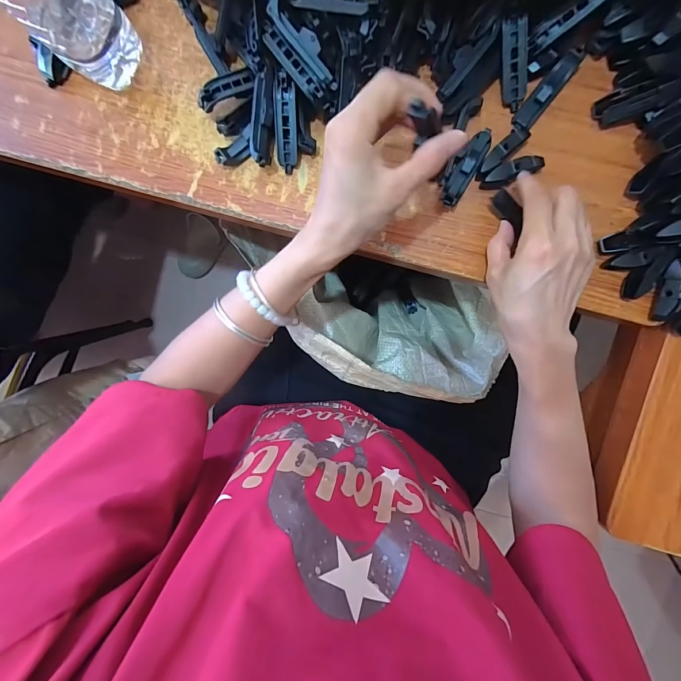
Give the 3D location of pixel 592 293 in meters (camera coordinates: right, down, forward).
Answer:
(0.228, -0.043, 0.297)

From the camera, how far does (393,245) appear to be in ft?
1.013

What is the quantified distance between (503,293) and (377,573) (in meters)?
0.217

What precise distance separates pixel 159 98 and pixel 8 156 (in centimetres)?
15.9

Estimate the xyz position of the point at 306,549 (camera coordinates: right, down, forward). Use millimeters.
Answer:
(-18, 110, 173)

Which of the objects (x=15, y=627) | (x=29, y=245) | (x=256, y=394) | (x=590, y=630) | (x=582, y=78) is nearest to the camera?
(x=15, y=627)

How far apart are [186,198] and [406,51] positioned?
23.1cm

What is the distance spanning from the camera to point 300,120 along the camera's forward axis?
0.287 meters

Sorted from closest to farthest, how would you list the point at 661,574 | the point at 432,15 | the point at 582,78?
the point at 432,15
the point at 582,78
the point at 661,574

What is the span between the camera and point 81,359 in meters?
0.733

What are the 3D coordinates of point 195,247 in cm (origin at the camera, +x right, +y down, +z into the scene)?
(-39.3, -25.2, 89.4)

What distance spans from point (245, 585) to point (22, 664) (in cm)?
7.6

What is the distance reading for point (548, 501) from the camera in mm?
294

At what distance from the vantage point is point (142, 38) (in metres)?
0.303

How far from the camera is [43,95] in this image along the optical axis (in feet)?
1.026

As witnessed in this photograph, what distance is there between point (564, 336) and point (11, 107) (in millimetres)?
537

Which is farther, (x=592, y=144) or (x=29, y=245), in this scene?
(x=29, y=245)

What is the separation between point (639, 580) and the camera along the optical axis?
897 mm

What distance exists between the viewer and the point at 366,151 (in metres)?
0.205

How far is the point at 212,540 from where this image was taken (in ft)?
0.529

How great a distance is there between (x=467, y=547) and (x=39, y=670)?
241 millimetres
